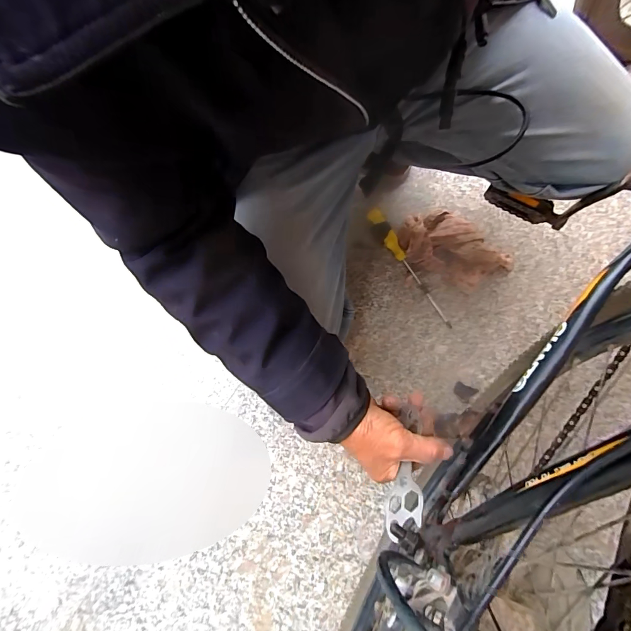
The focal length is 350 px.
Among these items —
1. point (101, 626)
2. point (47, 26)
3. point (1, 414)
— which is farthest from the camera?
point (1, 414)

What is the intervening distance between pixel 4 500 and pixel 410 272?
0.764 metres

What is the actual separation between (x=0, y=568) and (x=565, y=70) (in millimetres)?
994

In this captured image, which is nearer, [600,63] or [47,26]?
[47,26]

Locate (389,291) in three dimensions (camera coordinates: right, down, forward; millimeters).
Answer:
(131, -44, 639)

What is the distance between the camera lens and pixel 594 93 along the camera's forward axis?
15.19 inches

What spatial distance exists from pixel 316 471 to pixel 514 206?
509 mm

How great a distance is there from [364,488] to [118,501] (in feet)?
1.314

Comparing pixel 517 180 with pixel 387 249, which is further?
pixel 387 249

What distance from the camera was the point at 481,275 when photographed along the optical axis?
25.14 inches

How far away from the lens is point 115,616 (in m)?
0.517

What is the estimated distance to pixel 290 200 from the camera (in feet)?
1.366

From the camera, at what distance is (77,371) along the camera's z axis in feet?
2.015

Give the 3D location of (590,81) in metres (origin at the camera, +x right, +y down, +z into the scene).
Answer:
(0.294, -0.252, 0.384)

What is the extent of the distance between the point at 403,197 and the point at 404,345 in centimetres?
28.9

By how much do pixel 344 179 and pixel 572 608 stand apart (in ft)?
1.410

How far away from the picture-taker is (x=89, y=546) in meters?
0.539

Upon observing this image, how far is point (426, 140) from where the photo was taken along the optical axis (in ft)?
1.503

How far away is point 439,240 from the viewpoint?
2.130 ft

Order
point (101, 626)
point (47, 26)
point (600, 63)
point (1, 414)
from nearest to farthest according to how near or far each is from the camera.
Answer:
1. point (47, 26)
2. point (600, 63)
3. point (101, 626)
4. point (1, 414)

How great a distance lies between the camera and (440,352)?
623 millimetres

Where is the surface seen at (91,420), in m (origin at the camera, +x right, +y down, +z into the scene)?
(-0.384, 0.179, 0.592)

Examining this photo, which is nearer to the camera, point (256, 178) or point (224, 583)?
point (256, 178)
